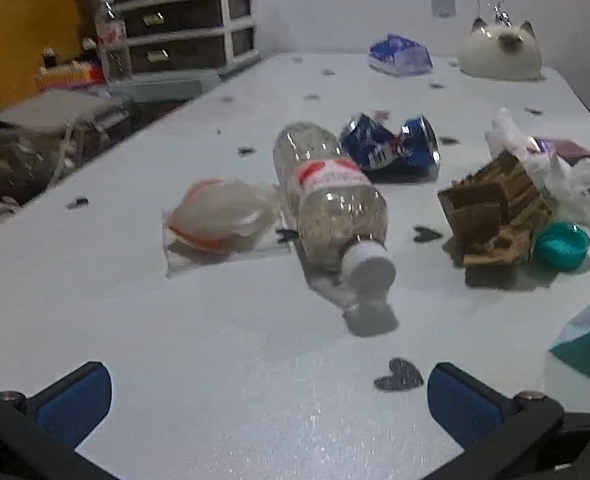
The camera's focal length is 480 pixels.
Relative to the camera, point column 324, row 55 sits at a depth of 110.8 centimetres.
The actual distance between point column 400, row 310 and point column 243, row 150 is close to 34.7 centimetres.
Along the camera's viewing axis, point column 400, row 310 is 31.0 centimetres out.
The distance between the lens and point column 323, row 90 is 81.7 centimetres.
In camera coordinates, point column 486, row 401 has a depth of 10.5 centimetres.
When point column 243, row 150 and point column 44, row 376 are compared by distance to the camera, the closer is point column 44, row 376.
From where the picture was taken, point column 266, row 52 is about 119.0 centimetres away.
